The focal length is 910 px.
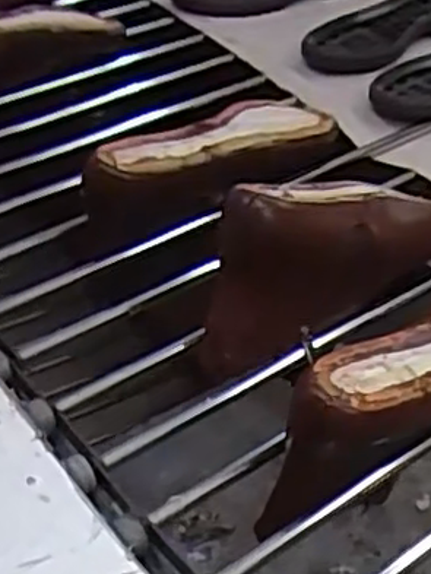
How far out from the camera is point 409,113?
96.3cm

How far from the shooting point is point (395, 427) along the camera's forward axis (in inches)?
21.25

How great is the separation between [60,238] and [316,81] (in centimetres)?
35.9

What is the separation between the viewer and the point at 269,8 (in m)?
1.17

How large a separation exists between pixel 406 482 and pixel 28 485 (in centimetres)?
36.0

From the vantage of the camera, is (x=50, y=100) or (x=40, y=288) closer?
(x=40, y=288)

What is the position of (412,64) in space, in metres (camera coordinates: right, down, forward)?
(0.218, -0.244, 1.021)

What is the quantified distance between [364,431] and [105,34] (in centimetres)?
62.4

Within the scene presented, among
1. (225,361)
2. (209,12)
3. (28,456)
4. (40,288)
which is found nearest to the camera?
(28,456)

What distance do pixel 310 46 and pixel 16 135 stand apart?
1.148ft

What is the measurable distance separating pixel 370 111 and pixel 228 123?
0.802 ft

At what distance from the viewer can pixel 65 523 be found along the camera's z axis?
1.627 ft

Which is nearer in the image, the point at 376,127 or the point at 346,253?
the point at 346,253

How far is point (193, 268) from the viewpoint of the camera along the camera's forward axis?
2.371 feet

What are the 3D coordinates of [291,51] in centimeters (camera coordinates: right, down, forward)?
(8.7, -26.6, 105.9)

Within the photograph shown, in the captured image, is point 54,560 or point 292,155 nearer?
point 54,560

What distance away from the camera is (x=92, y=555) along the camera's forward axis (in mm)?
480

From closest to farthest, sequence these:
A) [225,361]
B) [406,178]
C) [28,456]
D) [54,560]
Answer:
[54,560] < [28,456] < [225,361] < [406,178]

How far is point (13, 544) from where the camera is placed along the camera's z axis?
0.48 meters

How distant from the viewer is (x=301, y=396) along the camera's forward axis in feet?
1.77

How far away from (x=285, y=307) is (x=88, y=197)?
8.34 inches

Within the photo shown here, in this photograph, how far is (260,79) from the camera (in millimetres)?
1001

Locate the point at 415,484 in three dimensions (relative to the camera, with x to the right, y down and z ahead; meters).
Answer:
(0.171, 0.168, 0.757)
